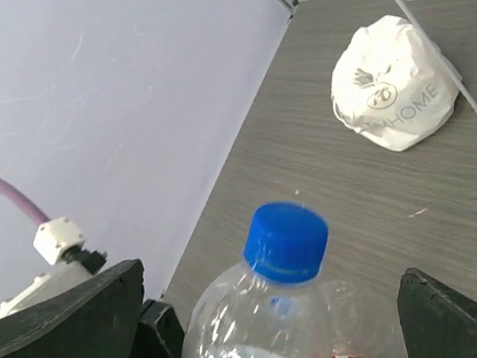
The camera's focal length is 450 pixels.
Operator: Is the 0.05 m opening of the gripper too small for the blue cap seen at x=289, y=236?
Options: No | Yes
Robot: No
Operator: which way does the bottle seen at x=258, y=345 move in the image to get to the blue cap seen at x=289, y=236, up or down?
Options: up | down
Robot: up
